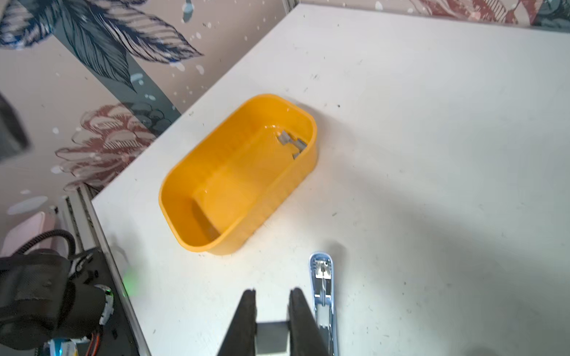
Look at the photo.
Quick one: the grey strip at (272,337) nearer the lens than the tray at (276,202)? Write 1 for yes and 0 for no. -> 1
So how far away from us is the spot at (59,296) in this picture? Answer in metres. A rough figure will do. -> 0.28 metres
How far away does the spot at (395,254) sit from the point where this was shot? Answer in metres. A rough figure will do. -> 0.30 metres
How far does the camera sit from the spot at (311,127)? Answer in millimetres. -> 347 millimetres
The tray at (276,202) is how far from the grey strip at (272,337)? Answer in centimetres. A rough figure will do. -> 27 centimetres
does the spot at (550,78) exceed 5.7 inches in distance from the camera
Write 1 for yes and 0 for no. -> 1
